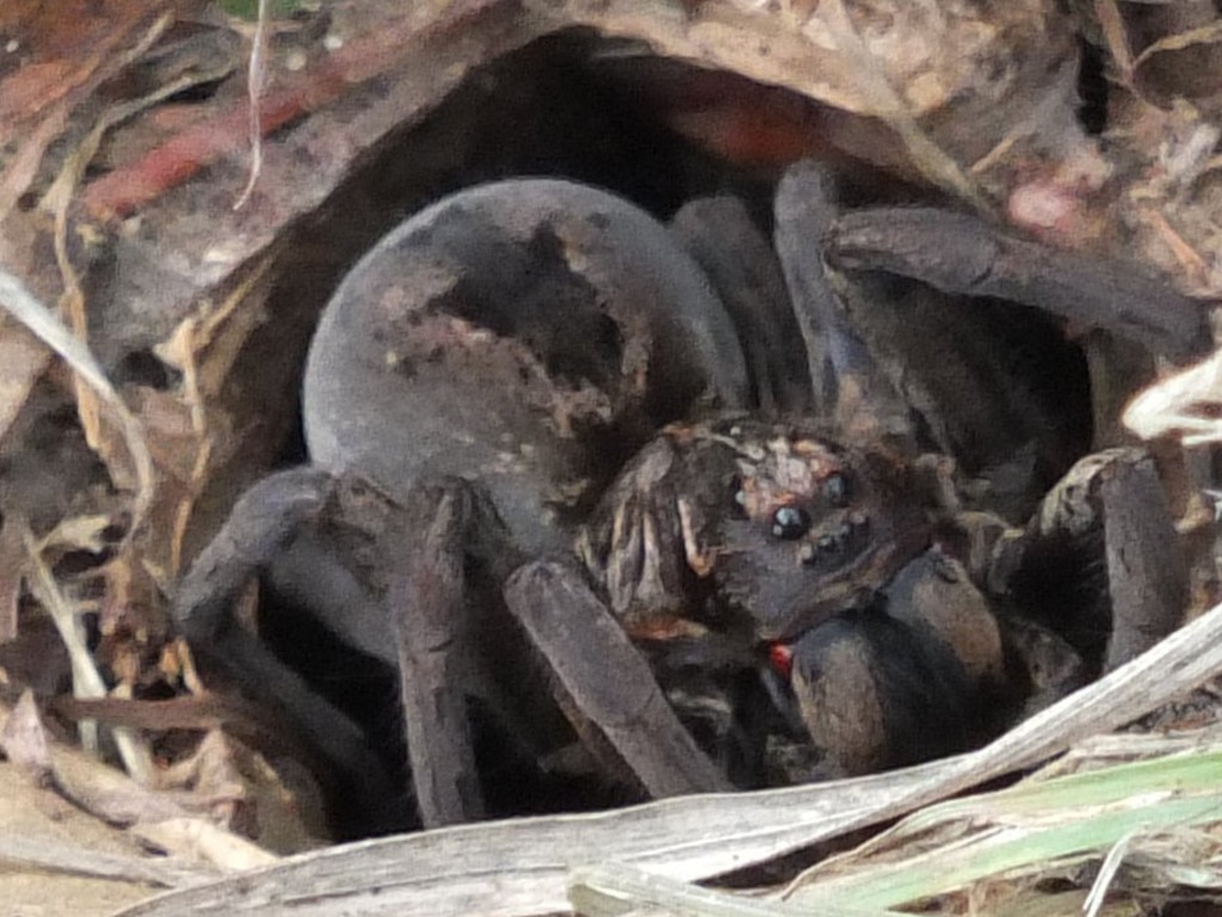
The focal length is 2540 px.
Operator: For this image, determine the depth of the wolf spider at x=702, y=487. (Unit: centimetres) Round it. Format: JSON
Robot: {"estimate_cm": 9}
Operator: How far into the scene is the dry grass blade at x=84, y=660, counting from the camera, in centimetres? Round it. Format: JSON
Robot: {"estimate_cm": 9}
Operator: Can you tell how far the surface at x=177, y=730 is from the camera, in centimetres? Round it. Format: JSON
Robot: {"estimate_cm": 9}
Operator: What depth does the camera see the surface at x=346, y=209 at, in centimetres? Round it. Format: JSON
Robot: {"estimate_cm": 10}
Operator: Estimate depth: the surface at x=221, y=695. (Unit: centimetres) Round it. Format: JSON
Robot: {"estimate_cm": 9}
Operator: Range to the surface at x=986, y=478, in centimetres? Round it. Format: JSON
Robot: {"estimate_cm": 9}
